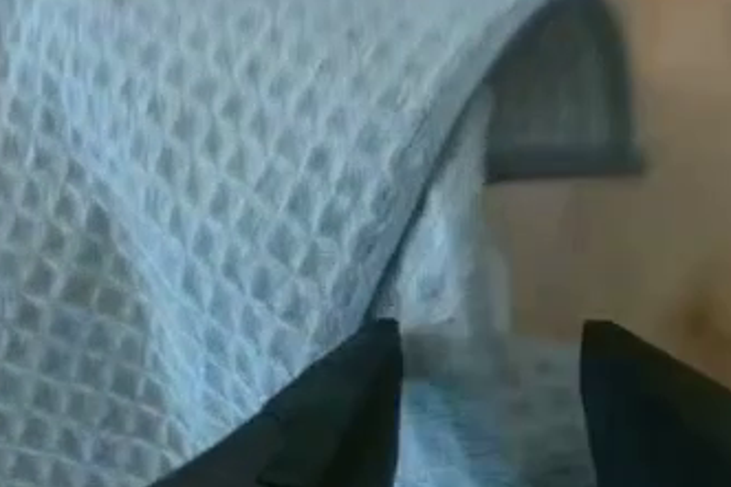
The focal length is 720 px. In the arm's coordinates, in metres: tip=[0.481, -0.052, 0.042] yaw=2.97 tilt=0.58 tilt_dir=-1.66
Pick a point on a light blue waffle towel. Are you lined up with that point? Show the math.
Light blue waffle towel: at (122, 164)
Where the gripper would land: (500, 358)
Gap right in the image ≈ -0.067 m
Gap up in the image ≈ 0.035 m
Image right, in the arm's axes = (cos(yaw), sin(yaw)) = (cos(2.97), sin(2.97)) = (-0.985, 0.171)
Image up, in the arm's axes = (-sin(yaw), cos(yaw)) = (-0.171, -0.985)
Move = gap right × image right + gap up × image up = -0.067 × (-0.985, 0.171) + 0.035 × (-0.171, -0.985) = (0.060, -0.046) m
Target = tip + move = (0.481, -0.052) + (0.060, -0.046) = (0.541, -0.098) m
Distance to move = √(0.060² + (-0.046)²) = 0.076 m
Lined up (within 0.02 m)? 0.076 ≥ 0.02, so no
